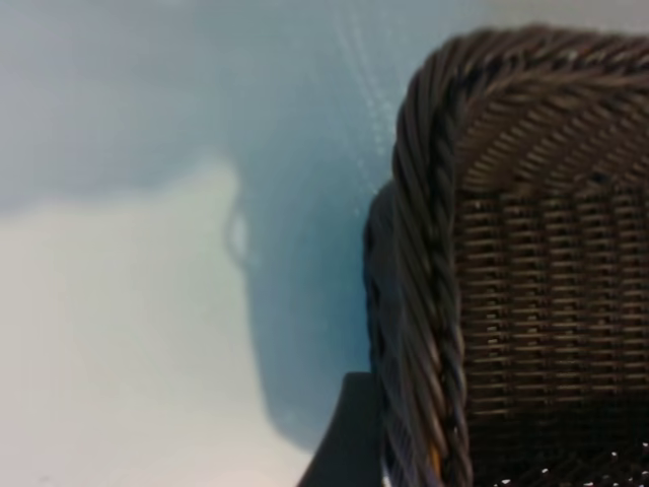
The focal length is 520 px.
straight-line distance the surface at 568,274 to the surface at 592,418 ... 8.9 centimeters
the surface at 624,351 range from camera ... 33.3 centimeters
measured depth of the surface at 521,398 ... 31.4 centimeters
